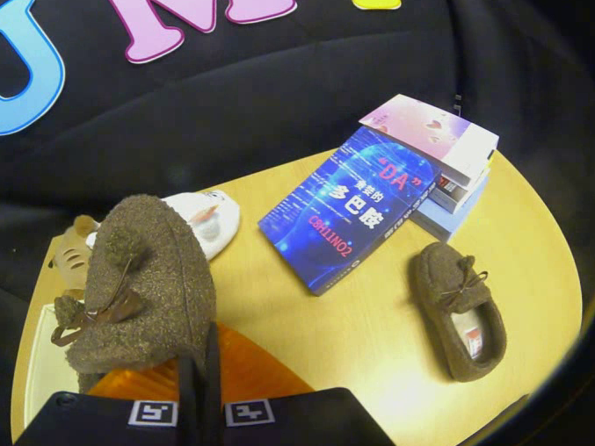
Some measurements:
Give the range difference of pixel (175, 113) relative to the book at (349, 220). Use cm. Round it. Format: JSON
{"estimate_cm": 9}
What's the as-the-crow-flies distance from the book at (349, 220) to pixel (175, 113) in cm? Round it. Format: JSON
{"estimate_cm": 42}
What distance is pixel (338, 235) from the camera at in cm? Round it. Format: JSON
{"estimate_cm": 42}
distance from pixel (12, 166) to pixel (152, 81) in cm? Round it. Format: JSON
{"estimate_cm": 44}
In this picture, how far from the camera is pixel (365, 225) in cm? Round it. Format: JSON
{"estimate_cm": 42}
